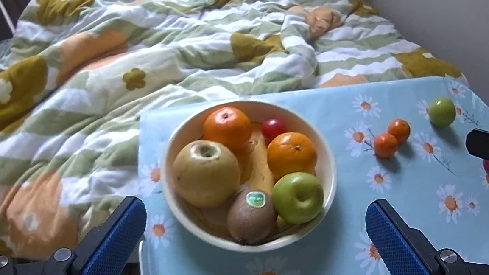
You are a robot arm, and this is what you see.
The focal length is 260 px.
Suppose the right arm holds the kiwi and the left arm holds the white bowl located at (191, 218), each across its width. Which arm has its fingers farther apart, right arm or left arm?
left arm

If you convert top-origin pixel y to y-up coordinates using y' = height - y, which has the larger y', the small red tomato located at (272, 128) or the kiwi?
the small red tomato

If the photo were read like a map with north at the top, which of the kiwi or the small red tomato located at (272, 128) would be further north?
the small red tomato

To fill a windowsill from end to end, which would you need a greater number of, the kiwi or the white bowl located at (191, 218)?
the kiwi

